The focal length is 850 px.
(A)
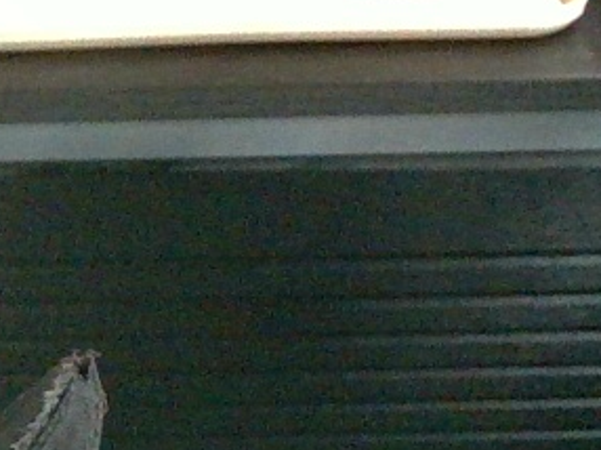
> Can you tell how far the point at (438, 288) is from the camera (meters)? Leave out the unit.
0.376
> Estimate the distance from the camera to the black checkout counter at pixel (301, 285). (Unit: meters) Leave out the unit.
0.380
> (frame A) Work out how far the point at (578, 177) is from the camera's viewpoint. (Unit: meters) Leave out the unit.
0.345
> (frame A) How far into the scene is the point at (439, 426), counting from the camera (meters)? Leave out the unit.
0.417
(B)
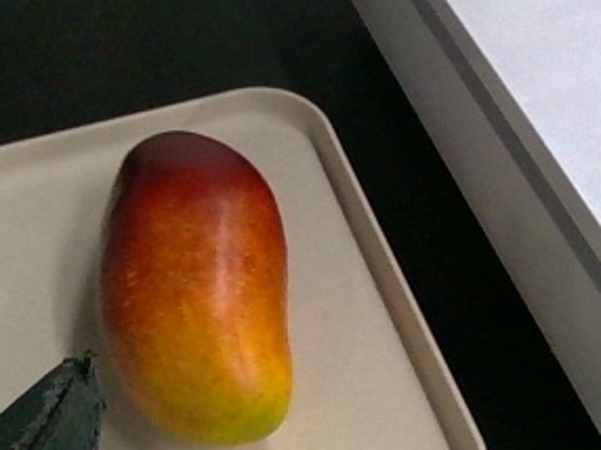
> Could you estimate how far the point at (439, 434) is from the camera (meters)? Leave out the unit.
0.283
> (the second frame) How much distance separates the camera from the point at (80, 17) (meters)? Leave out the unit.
0.442
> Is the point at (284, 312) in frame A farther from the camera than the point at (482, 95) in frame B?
yes
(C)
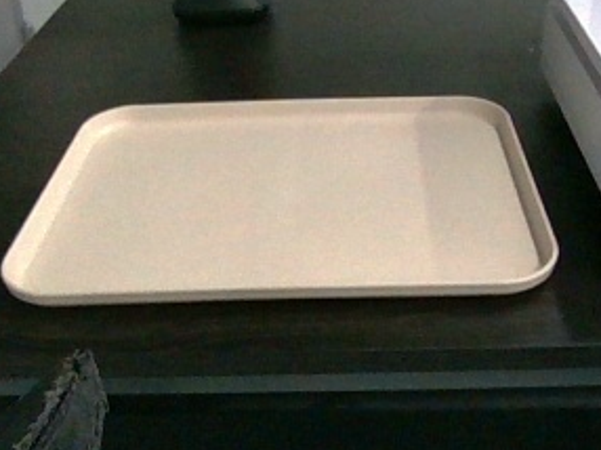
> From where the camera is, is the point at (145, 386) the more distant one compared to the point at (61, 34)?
no
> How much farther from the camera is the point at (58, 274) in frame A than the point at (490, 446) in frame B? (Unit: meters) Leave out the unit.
0.104
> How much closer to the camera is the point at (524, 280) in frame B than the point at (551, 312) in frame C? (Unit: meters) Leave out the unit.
0.143
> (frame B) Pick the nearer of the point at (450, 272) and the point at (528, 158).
point at (528, 158)
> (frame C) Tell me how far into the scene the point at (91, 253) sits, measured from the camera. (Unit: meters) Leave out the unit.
0.493
